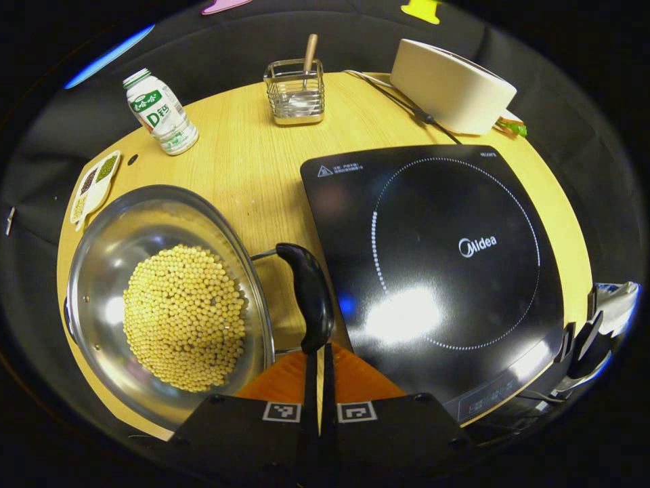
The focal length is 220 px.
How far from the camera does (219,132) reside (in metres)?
0.281

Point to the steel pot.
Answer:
[107, 251]

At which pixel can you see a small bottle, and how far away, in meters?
(160, 112), 0.175 meters

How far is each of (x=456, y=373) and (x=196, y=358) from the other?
0.248 meters

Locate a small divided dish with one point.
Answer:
[94,186]

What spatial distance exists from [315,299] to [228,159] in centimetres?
25.1

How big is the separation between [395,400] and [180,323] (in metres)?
0.222

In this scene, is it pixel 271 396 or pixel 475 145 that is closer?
pixel 271 396

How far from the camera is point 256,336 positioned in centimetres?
17.6

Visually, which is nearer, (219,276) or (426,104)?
(219,276)

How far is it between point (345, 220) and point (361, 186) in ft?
0.126

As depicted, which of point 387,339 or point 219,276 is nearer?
point 387,339

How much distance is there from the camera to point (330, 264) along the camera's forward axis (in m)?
0.153

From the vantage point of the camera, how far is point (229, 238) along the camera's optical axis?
14.4 centimetres

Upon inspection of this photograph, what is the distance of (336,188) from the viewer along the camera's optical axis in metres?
0.172

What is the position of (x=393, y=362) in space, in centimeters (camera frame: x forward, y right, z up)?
(13.0, 5.1, -9.7)

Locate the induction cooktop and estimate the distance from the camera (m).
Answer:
[439,271], 0.149 m

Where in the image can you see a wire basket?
(294, 102)

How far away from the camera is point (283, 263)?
0.203 meters

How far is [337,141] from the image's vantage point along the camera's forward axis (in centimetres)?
26.3

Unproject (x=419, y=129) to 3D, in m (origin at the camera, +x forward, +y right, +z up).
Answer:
(0.275, 0.151, 0.206)

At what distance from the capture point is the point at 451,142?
0.860ft

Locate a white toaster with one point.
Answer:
(451, 95)
